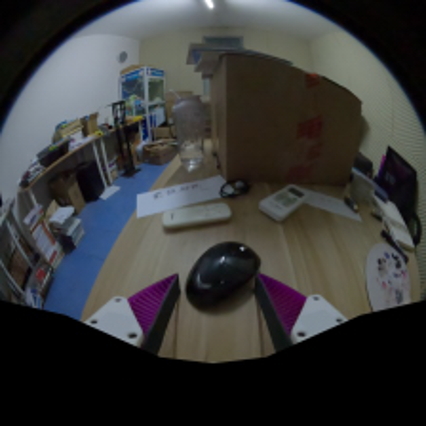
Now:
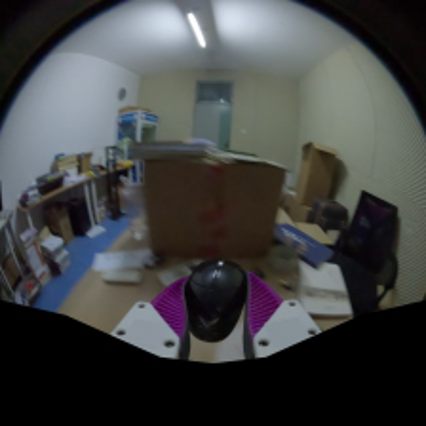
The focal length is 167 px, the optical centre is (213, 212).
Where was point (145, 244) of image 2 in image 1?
[208, 173]
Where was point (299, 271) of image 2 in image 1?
[377, 203]
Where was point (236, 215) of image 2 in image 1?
[331, 132]
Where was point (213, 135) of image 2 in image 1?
hidden
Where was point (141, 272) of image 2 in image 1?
[225, 206]
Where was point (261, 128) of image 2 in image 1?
hidden
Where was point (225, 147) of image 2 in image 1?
hidden
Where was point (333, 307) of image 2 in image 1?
[407, 238]
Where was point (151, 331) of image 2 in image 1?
on the gripper
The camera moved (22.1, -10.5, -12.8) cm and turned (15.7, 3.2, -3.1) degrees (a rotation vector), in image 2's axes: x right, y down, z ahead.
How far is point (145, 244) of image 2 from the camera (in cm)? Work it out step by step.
In image 1: (208, 173)
Lens distortion: too large to triangulate
Estimated depth ≈ 59.2 cm
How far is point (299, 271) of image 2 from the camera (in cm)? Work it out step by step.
In image 1: (377, 203)
Lens distortion: too large to triangulate
Estimated depth ≈ 47.4 cm
